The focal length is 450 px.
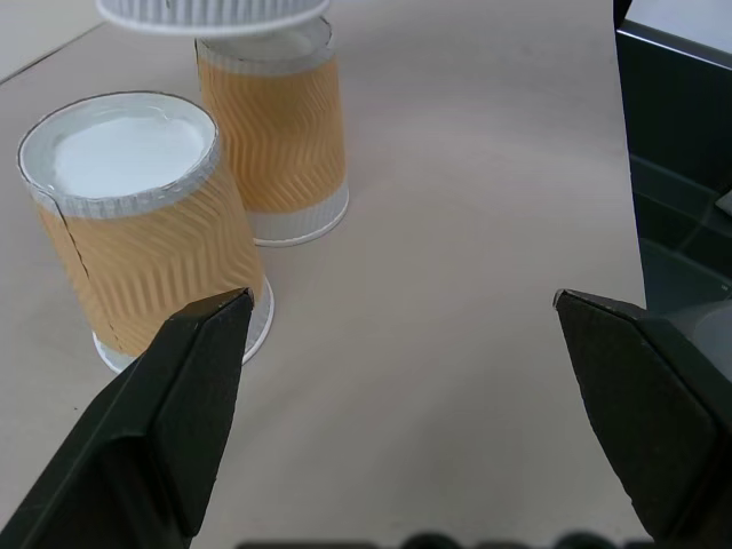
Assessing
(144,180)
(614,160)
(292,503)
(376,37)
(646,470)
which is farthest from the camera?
(376,37)

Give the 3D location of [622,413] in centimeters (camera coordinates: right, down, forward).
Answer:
(4.4, 2.4, 7.7)

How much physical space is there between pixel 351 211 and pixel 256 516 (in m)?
0.15

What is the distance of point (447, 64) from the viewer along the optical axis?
344 mm

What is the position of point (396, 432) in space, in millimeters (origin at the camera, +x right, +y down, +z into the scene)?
(11, 57, 165)

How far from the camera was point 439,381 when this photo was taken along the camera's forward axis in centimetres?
18.0

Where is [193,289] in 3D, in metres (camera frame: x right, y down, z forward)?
(-0.052, 0.004, 0.137)

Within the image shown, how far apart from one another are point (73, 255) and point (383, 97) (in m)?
0.23

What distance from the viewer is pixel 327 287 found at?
0.21 metres

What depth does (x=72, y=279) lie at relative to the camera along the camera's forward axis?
0.14 meters

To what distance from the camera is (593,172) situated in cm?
27.6

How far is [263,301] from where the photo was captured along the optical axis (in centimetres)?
18.2

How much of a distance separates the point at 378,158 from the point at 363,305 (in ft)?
0.35

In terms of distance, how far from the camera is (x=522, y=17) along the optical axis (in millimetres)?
414

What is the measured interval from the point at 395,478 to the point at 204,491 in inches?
3.75

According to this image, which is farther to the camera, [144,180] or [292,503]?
[292,503]

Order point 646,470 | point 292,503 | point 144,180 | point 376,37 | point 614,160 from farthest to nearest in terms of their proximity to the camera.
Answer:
point 376,37, point 614,160, point 292,503, point 144,180, point 646,470

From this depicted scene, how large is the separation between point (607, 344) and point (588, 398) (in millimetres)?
13

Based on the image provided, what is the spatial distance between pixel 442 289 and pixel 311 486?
10.3 cm

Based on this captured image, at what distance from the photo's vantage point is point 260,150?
0.18 m

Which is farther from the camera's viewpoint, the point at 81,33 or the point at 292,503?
the point at 81,33

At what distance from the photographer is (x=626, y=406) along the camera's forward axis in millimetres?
77

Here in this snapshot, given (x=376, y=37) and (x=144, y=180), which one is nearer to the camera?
(x=144, y=180)
